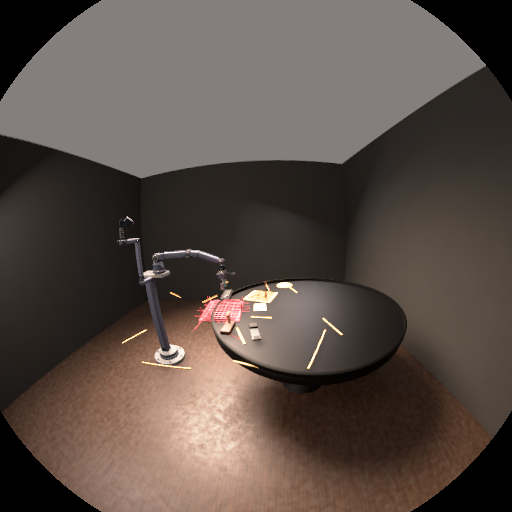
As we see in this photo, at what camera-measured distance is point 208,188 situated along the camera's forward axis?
10.038 ft

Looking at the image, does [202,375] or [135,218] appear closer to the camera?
[202,375]

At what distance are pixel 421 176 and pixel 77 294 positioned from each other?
4271 mm

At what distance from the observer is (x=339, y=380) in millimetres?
567

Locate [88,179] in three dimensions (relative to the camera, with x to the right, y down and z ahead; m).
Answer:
(-2.446, -1.117, 1.646)

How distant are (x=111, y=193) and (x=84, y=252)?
1.120 metres

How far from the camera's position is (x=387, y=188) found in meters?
1.753

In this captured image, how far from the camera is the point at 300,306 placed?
1.290 metres

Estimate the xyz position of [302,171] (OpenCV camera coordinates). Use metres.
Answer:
(0.850, -1.544, 2.974)

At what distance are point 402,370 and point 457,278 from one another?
39.67 inches

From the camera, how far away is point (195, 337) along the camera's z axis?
2.096 metres

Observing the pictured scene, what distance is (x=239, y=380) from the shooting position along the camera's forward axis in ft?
4.528

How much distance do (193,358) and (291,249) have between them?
2.366 m

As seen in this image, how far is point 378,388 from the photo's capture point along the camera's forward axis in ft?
3.298

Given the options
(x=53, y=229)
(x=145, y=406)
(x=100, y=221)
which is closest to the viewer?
(x=145, y=406)

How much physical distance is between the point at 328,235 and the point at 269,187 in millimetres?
1387

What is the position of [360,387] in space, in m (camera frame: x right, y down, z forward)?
(0.910, 1.146, 1.088)

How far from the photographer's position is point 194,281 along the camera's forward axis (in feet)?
10.919

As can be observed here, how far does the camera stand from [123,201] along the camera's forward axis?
8.413 feet

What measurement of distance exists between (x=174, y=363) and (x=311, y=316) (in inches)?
57.63

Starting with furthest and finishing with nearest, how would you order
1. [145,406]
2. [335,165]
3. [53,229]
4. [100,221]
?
[335,165] → [100,221] → [53,229] → [145,406]

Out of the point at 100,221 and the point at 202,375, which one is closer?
the point at 202,375

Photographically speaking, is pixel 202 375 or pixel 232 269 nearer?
pixel 202 375
